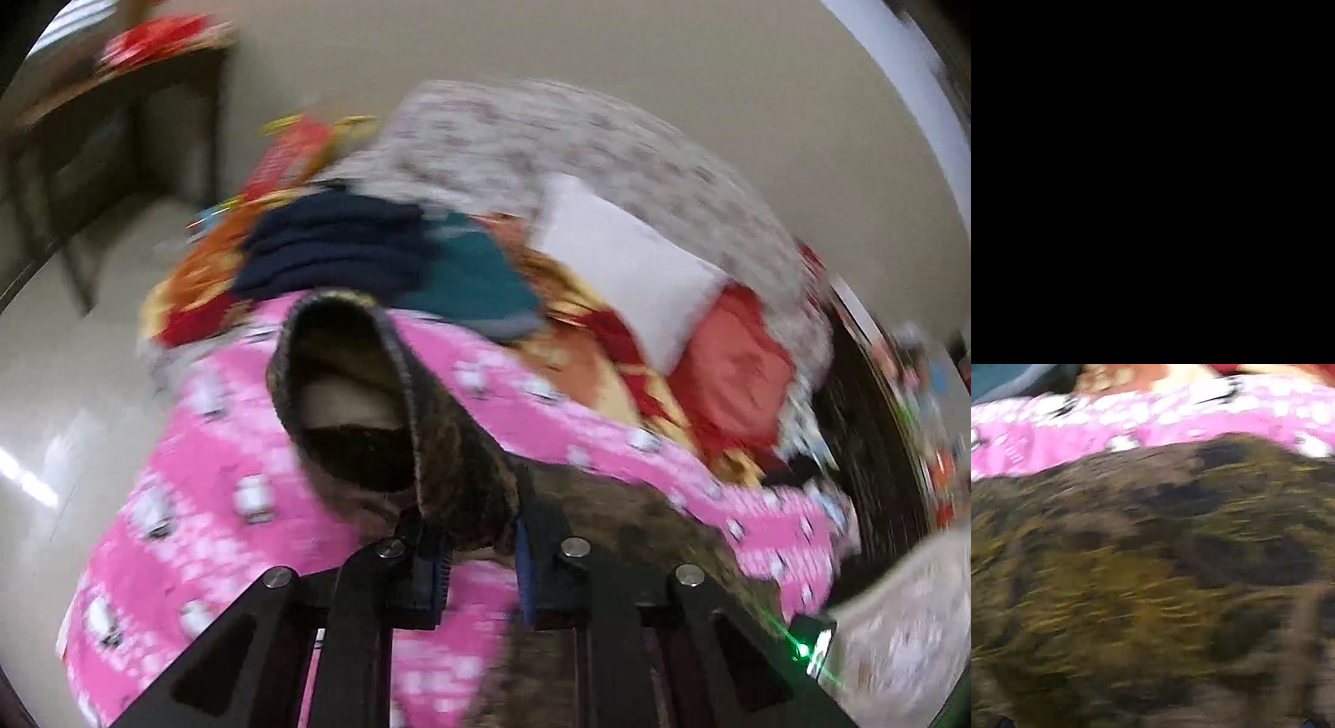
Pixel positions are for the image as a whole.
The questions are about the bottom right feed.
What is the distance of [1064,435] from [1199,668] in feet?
0.96

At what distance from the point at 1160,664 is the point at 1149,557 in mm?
60

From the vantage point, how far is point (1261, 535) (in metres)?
0.21

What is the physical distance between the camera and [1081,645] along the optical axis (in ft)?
0.60

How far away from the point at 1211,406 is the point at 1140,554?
0.672ft

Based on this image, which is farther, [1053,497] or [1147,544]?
[1053,497]

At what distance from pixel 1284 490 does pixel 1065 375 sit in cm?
39.7

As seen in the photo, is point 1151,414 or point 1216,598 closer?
point 1216,598

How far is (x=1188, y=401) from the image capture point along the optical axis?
0.34 m

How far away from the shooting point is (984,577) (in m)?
0.20

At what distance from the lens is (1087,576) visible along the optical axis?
19.5 centimetres

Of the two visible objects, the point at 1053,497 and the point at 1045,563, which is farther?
the point at 1053,497

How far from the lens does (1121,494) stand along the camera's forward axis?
0.801 feet

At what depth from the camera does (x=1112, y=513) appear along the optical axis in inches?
9.21

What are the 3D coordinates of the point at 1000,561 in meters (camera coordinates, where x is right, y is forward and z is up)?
(-0.097, 0.211, -0.007)

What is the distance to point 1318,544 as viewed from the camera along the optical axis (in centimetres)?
20.1

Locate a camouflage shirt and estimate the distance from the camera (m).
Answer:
(1194, 596), 0.179 m

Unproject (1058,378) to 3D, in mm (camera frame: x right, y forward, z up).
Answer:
(-135, 468, 252)
